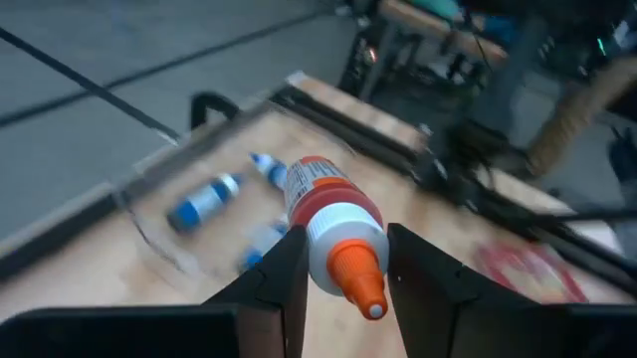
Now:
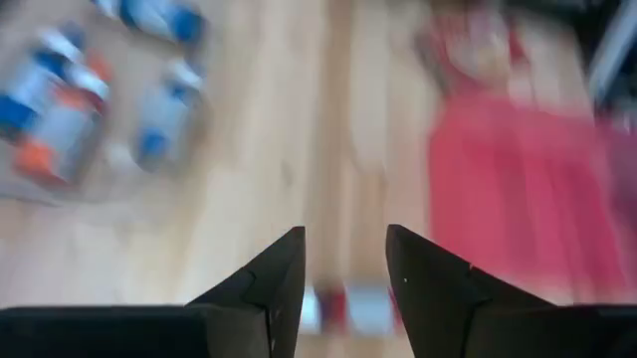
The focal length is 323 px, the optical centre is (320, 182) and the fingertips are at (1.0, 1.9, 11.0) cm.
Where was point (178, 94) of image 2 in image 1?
[279, 231]
